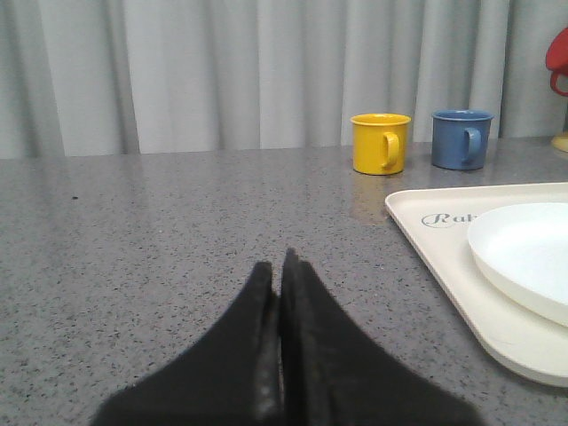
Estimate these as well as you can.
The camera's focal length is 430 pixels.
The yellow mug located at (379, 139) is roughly 6.4 cm across.
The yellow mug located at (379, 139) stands 6.7 cm high.
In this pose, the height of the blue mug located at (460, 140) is 6.7 cm.
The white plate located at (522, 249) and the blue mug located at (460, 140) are 23.3 cm apart.
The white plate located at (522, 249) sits 34.7 cm from the camera.
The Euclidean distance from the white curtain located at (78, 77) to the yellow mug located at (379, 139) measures 46.4 cm.
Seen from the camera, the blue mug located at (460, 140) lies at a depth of 54.9 cm.
